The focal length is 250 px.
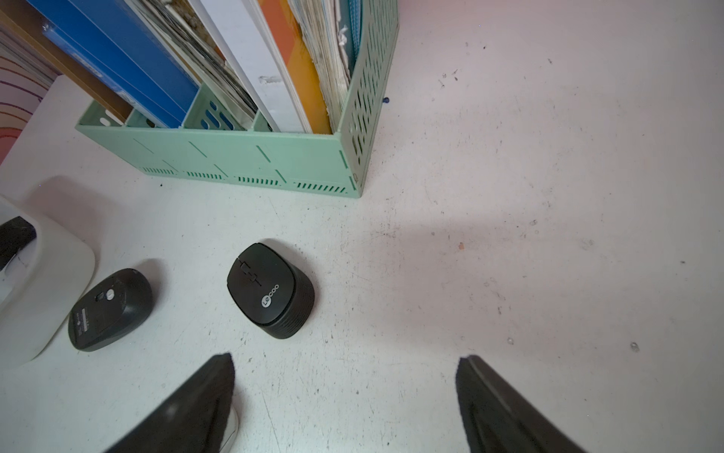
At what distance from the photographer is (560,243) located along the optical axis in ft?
0.698

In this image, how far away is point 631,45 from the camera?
26.5 cm

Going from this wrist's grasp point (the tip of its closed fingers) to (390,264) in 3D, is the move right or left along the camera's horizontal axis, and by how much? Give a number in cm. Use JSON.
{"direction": "right", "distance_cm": 3.8}

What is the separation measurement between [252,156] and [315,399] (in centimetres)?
21.4

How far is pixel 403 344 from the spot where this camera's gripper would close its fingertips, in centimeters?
13.2

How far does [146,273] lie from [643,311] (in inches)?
18.65

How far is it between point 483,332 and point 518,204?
0.371ft

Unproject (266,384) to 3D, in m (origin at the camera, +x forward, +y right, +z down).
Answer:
(0.227, -0.075, 0.132)

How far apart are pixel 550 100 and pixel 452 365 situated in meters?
0.267

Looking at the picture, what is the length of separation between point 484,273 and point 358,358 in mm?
128

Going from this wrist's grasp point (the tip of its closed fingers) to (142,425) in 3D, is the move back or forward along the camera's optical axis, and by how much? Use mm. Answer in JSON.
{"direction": "back", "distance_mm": 30}

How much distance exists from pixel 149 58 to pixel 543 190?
372mm

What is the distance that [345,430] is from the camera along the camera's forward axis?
200mm

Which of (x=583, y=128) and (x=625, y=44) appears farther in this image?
(x=625, y=44)

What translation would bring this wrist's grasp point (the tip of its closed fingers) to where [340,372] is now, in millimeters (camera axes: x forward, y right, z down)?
(121, -9, 66)

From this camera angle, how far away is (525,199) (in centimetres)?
23.2

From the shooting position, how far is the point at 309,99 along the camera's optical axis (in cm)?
18.8

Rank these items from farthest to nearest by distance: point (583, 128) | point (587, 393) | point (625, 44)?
point (625, 44), point (583, 128), point (587, 393)

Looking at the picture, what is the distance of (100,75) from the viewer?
23.1 centimetres

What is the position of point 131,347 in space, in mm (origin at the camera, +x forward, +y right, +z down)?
(272, -234, 121)

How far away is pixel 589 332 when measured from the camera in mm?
187

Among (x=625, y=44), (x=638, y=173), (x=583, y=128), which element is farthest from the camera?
(x=625, y=44)

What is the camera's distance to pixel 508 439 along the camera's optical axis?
0.226ft

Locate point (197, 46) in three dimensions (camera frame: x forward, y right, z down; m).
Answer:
(0.199, -0.120, -0.132)

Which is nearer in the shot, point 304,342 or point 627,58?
point 304,342

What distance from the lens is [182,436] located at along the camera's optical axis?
6.7 centimetres

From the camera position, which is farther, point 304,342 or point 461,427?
point 304,342
